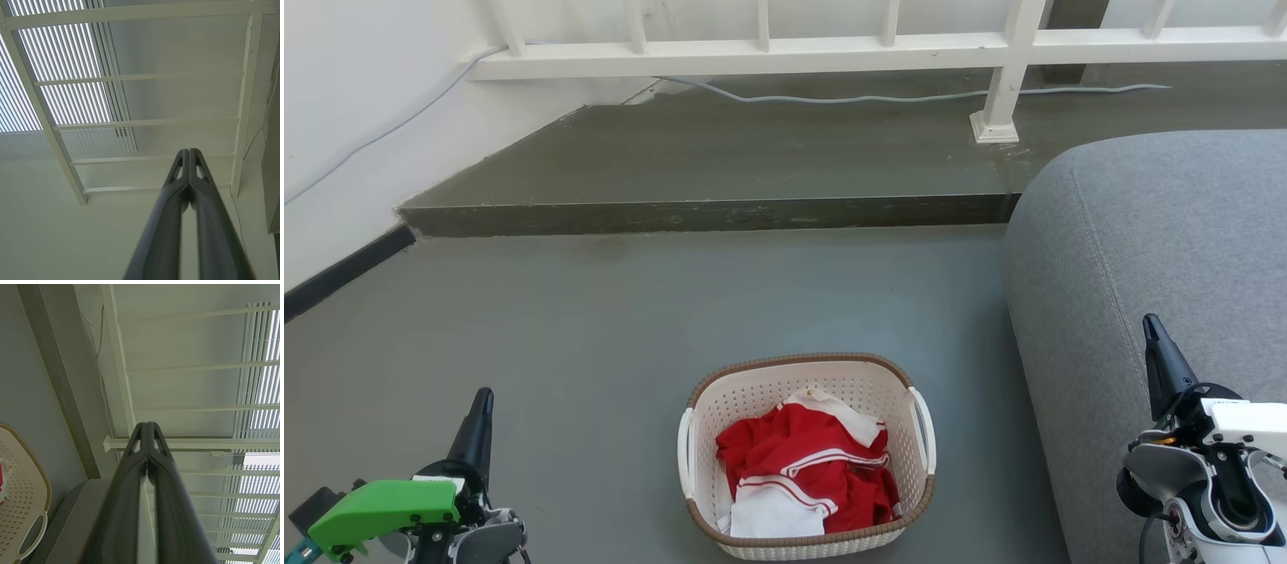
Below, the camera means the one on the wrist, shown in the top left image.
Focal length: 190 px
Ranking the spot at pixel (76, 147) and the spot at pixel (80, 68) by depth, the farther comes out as the spot at pixel (76, 147).
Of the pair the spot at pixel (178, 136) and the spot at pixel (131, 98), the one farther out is the spot at pixel (178, 136).
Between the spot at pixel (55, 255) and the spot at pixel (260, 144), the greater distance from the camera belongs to the spot at pixel (55, 255).
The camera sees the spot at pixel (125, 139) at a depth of 1041 millimetres.
